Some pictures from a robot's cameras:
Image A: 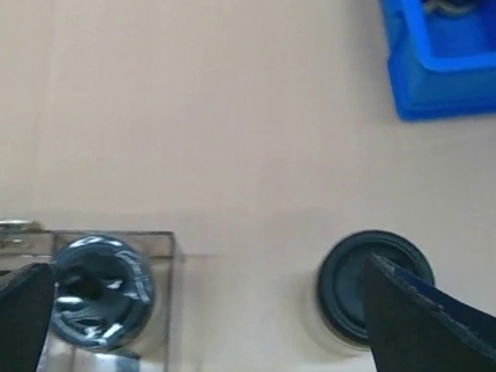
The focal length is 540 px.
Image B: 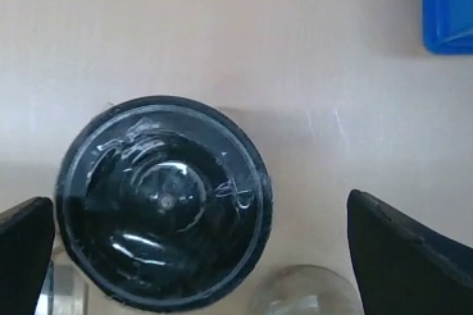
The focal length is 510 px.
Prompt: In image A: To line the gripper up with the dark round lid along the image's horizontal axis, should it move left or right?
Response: Left.

